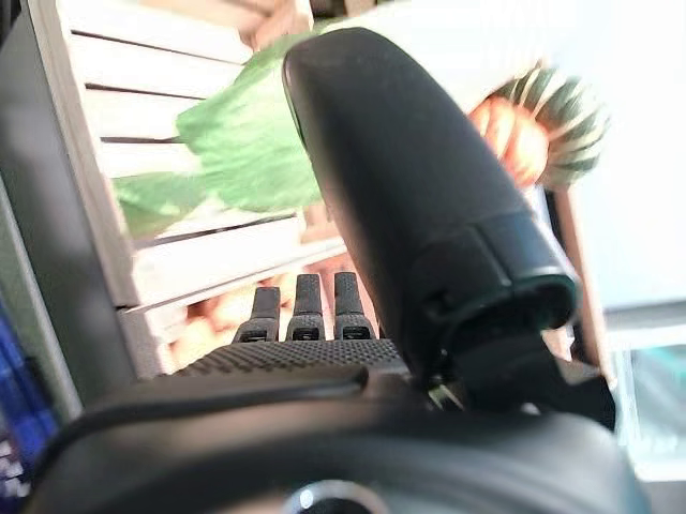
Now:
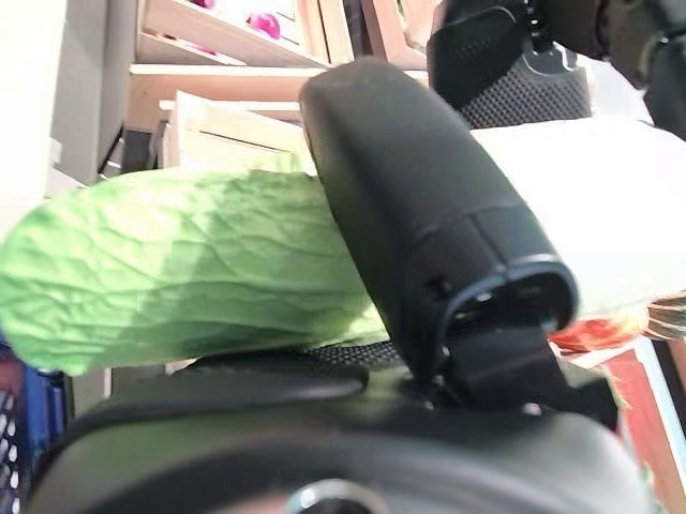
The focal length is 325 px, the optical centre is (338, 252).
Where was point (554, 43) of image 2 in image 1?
out of view
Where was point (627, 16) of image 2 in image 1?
out of view
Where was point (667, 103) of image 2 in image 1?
out of view
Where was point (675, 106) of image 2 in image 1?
out of view
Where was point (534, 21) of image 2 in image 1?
out of view
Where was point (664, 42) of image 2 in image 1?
out of view
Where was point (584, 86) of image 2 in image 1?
out of view
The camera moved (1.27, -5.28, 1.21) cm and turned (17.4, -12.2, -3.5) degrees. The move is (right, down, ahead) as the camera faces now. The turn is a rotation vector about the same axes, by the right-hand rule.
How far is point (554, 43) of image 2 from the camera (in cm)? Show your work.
In image 1: out of view, so can't triangulate
Depth ≈ 18.6 cm
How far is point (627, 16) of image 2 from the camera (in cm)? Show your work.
In image 1: out of view, so can't triangulate
Depth ≈ 12.2 cm
